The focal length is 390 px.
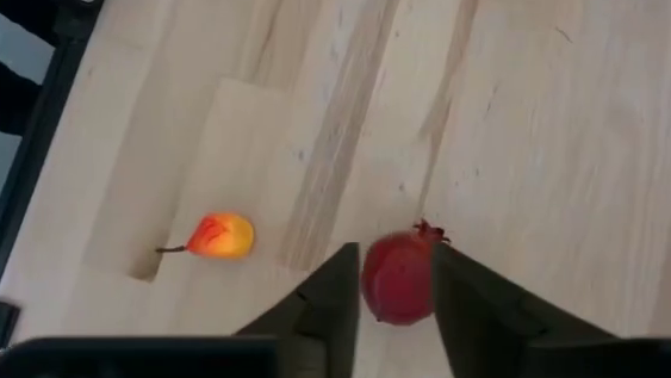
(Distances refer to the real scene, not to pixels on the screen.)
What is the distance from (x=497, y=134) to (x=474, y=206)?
1.80 inches

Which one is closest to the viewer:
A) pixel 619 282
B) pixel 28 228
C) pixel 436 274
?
pixel 436 274

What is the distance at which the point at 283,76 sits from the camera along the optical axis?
0.239 m

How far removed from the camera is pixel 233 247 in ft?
0.679

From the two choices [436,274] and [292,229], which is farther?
[292,229]

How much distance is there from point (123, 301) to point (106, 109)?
4.67 inches

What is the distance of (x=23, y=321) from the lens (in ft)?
0.776

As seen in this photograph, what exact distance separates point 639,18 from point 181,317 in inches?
12.96

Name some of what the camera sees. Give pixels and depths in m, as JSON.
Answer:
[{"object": "dark red round toy fruit", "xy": [398, 277], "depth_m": 0.182}]

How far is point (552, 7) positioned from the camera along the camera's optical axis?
22.9cm

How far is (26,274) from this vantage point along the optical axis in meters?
0.240

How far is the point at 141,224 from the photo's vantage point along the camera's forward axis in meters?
0.237

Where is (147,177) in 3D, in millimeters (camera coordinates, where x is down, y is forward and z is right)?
(-7, 240, -115)

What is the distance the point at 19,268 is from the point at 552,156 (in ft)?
1.074

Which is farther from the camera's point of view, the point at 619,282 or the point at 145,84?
the point at 145,84

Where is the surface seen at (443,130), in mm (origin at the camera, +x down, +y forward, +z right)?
(-35, 227, 65)

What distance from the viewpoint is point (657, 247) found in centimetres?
20.9

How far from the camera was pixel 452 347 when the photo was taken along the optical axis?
85 mm
